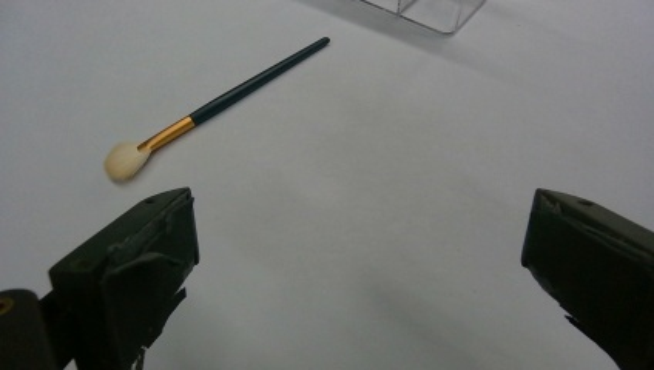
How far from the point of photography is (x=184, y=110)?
21.9 cm

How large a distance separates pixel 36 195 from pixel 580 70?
0.341 metres

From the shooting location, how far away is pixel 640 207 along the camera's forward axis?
6.48 inches

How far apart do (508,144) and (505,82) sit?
1.89 inches

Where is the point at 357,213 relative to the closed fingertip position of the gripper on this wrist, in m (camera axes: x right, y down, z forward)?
(0.007, 0.008, 0.061)

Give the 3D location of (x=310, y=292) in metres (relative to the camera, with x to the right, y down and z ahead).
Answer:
(-0.007, 0.050, 0.157)

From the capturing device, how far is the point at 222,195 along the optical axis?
0.186 m

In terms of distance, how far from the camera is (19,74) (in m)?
0.251

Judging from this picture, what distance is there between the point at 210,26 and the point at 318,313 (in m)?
0.228

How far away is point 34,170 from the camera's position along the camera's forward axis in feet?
0.673

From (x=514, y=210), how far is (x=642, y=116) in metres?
0.102

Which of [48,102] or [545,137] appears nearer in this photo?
[545,137]

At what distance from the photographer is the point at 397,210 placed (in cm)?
17.3

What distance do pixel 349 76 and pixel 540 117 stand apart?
118mm

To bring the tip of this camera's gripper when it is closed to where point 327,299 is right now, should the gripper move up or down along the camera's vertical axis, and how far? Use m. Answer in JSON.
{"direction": "down", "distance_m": 0.047}

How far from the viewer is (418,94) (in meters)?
0.209

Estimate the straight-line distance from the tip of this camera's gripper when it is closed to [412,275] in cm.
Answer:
6.5

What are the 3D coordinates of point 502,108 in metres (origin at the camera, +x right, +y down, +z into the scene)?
(0.105, -0.045, 0.200)

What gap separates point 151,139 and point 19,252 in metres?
0.090

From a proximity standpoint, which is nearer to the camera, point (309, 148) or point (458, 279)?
point (458, 279)

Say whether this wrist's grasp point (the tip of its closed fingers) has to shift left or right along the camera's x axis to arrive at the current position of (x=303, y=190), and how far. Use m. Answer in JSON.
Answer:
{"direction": "left", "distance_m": 0.021}

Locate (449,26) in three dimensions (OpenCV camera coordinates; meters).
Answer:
(0.087, -0.111, 0.235)

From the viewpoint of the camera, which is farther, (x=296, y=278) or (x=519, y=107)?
(x=519, y=107)

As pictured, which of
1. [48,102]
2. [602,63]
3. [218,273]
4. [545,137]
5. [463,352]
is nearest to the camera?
[463,352]

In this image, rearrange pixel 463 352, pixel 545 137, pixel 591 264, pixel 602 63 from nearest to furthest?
pixel 591 264, pixel 463 352, pixel 545 137, pixel 602 63

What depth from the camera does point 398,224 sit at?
0.169 metres

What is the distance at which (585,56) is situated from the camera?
0.706 feet
